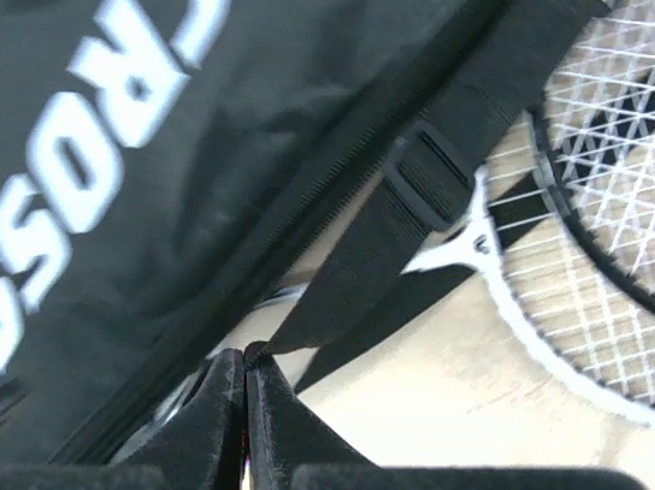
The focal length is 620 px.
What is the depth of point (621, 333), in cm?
24.0
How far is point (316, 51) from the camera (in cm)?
24.2
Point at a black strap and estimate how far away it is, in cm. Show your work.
Position in the image: (418, 201)
Opposite edges: (396, 144), (470, 196)
Apparent size = √((470 - 396)² + (196 - 144)²) = 90 px
Real size ≈ 3.3 cm
Distance = focal length × real size / apparent size = 620 × 3.3 / 90 = 22.7 cm
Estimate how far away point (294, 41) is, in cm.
24.5
